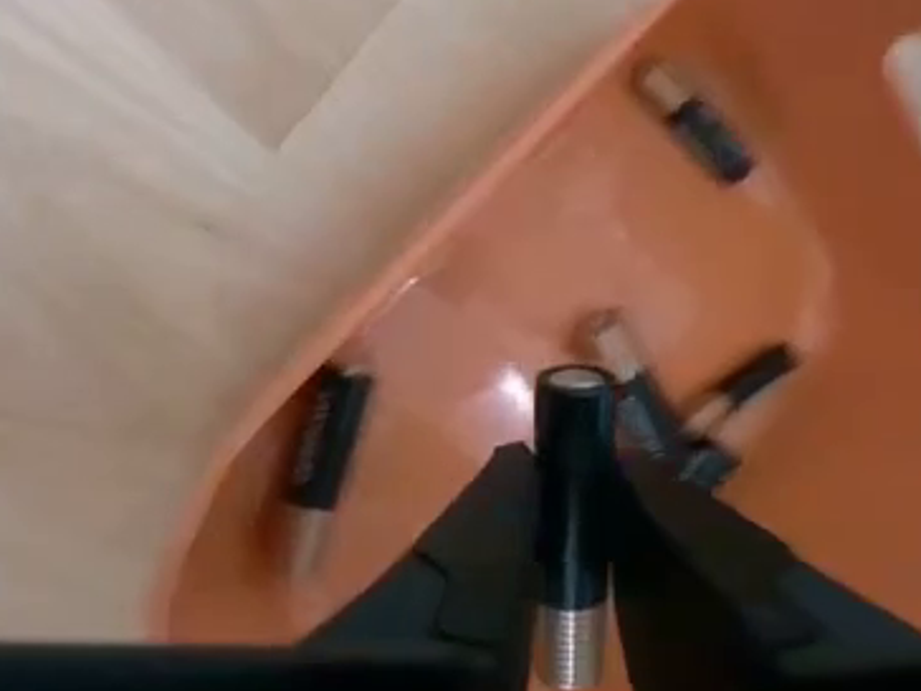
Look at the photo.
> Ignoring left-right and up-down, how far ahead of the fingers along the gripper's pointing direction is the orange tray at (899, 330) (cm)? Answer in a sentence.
The orange tray at (899, 330) lies ahead of the gripper tips, along the gripper axis, by 12.4 cm.
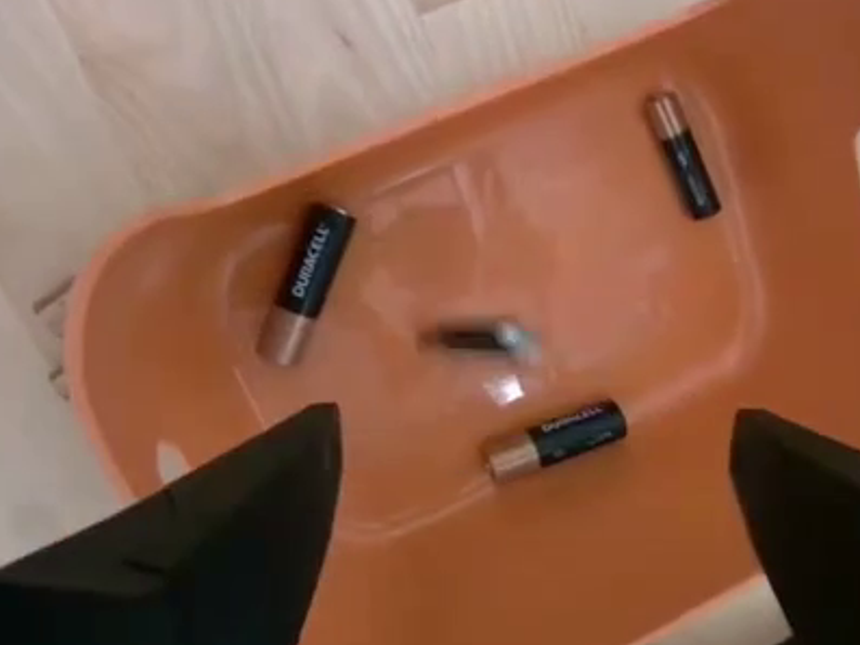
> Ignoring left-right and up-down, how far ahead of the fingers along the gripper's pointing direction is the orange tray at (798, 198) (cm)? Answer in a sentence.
The orange tray at (798, 198) lies ahead of the gripper tips, along the gripper axis, by 13.2 cm.
